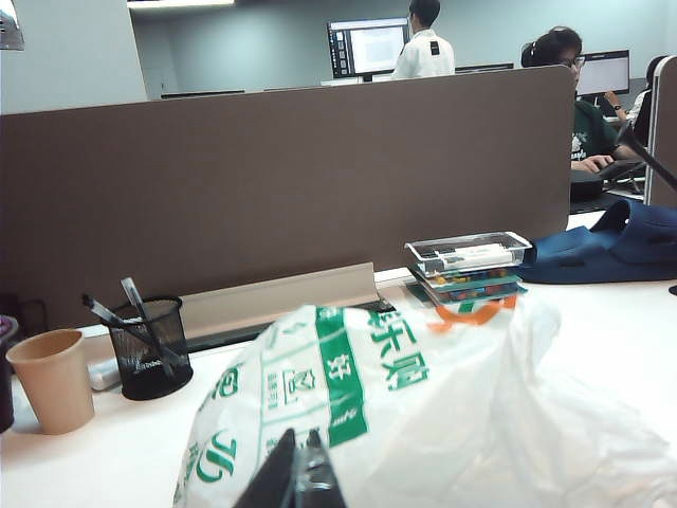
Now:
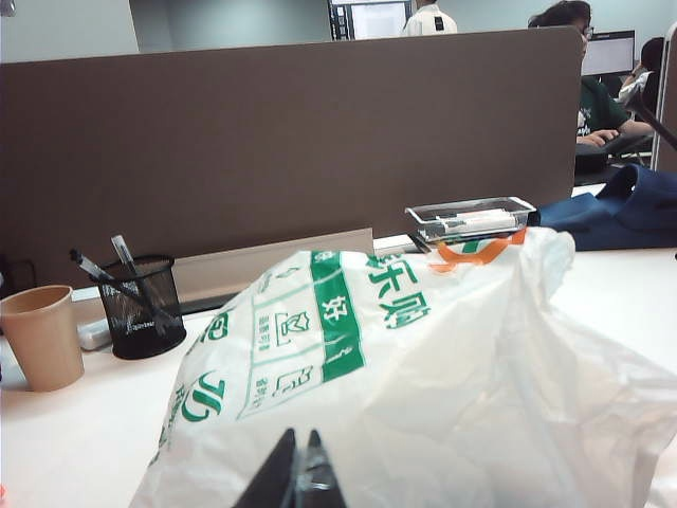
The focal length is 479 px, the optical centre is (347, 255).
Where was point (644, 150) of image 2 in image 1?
[639, 176]
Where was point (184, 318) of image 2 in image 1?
[191, 356]
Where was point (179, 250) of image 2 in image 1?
[186, 286]
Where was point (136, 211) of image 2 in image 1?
[144, 250]
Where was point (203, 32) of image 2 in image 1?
[204, 57]
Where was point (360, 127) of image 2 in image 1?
[360, 166]
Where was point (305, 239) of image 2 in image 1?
[308, 274]
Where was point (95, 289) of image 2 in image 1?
[105, 327]
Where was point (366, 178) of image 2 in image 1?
[366, 214]
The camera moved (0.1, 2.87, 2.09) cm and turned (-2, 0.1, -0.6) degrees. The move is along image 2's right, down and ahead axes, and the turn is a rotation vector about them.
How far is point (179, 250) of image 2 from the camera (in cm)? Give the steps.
Same point in image 1: (186, 286)
Lens distortion: small
Without the rotation = (186, 286) rotated by (2, -0.1, 0.6) degrees = (185, 268)
Shift in y = 268 − 250 = 18 px
Pixels from centre = 268 − 255 = 13 px
Depth = (focal length × move down − pixels from centre × move ahead) / shift = (479 × 2.87 − 13 × 2.09) / 18 = (1374.73 − 27.17) / 18 = 1347.56 / 18 = 74.9 cm
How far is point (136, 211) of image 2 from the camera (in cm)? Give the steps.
Same point in image 1: (144, 250)
Lens distortion: small
Without the rotation = (144, 250) rotated by (2, -0.1, 0.6) degrees = (143, 231)
Shift in y = 231 − 211 = 20 px
Pixels from centre = 231 − 255 = -24 px
Depth = (focal length × move down − pixels from centre × move ahead) / shift = (479 × 2.87 − (-24) × 2.09) / 20 = (1374.73 − (-50.16)) / 20 = 1424.89 / 20 = 71.2 cm
